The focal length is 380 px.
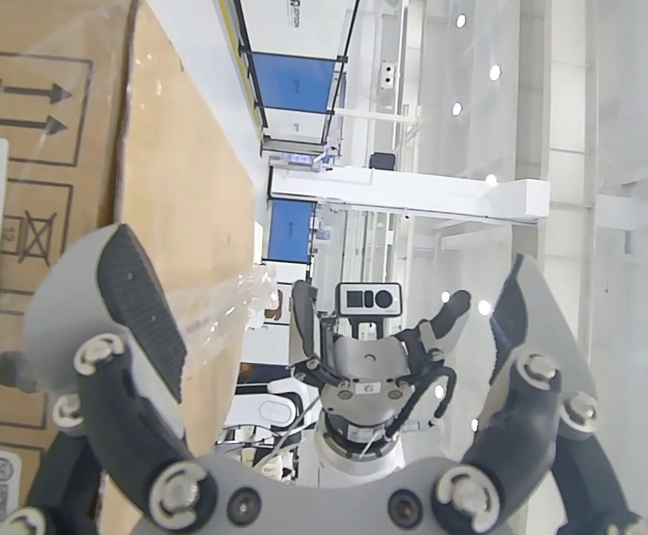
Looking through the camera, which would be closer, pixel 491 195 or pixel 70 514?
pixel 70 514

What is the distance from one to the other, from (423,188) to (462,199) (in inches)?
22.66

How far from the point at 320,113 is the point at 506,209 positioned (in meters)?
2.891

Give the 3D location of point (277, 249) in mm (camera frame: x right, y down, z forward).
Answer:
(-770, -304, 6469)

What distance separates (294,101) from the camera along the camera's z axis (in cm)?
475.6

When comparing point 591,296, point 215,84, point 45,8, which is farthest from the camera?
point 591,296

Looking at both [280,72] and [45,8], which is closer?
[45,8]

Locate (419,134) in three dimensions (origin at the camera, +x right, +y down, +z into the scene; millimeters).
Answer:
(1722, -2396, 6724)

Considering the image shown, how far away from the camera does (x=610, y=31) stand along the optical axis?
174.47 inches

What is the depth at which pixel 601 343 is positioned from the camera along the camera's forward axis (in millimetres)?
4875

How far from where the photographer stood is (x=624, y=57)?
4295mm

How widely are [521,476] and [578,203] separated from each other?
600.0cm

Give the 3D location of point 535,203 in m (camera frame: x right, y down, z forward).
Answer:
(2.810, -0.846, 4.976)

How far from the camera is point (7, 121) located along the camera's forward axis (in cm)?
10.6

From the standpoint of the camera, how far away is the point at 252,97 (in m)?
4.823

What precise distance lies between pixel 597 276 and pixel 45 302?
6083mm

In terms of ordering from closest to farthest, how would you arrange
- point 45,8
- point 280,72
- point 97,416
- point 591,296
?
point 97,416 → point 45,8 → point 280,72 → point 591,296

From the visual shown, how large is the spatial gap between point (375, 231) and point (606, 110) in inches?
152.58

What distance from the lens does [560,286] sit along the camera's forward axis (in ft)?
17.048

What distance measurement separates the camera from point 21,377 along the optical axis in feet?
0.356

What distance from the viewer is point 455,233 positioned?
22.013 ft

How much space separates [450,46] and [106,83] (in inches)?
308.15

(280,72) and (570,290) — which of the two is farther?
(570,290)
